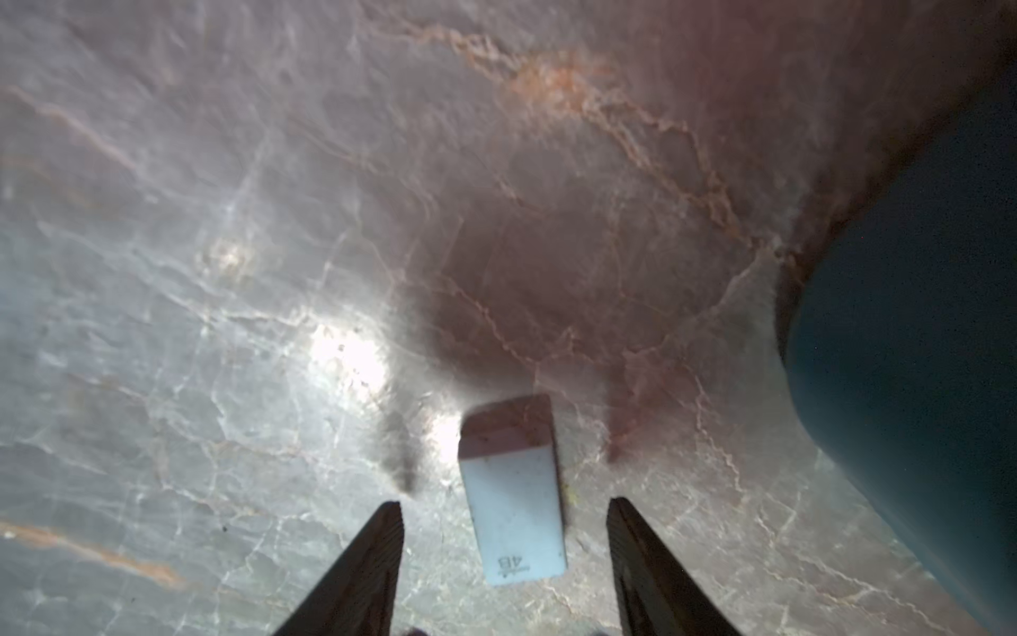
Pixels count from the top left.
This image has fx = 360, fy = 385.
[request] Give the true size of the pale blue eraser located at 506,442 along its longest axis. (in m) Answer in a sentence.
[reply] Measured along its longest side, the pale blue eraser located at 506,442 is about 0.051 m.
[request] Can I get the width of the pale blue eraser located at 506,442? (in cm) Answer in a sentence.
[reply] A gripper closing on the pale blue eraser located at 506,442 needs an opening of about 2.4 cm.
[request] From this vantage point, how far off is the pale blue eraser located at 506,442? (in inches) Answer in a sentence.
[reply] The distance between the lens and the pale blue eraser located at 506,442 is 3.7 in.
